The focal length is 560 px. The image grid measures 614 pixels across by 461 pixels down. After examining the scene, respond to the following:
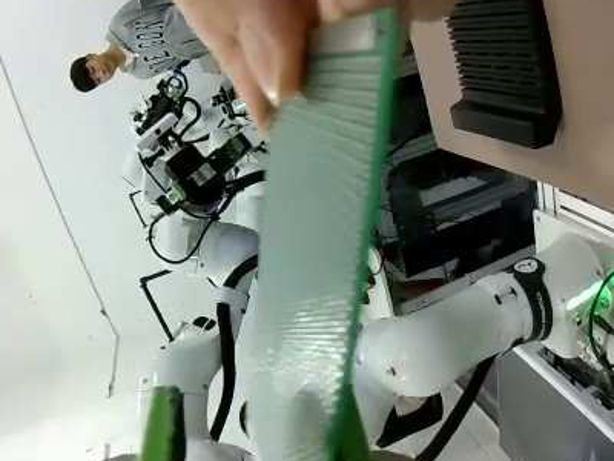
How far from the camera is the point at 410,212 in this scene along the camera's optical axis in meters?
2.153

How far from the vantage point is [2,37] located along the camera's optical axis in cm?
412.5

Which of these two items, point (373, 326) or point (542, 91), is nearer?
point (542, 91)

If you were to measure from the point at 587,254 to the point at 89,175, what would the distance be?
468.7 cm

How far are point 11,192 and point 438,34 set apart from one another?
476.2 centimetres

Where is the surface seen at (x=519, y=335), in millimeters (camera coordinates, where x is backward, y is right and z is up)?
(-772, 319, -151)

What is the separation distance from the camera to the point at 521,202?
2306mm

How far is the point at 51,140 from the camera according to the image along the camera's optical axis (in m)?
4.549

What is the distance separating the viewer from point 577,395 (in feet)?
2.838

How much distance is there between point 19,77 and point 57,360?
9.309 feet

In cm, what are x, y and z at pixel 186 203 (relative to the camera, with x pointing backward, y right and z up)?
(-77.7, -17.1, 3.9)

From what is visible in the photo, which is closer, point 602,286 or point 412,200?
point 602,286

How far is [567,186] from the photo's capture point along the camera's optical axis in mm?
602

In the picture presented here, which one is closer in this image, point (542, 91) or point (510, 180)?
point (542, 91)

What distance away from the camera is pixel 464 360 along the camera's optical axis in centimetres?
72.8

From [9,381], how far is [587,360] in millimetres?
5445

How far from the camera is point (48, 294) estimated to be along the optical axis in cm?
493.0
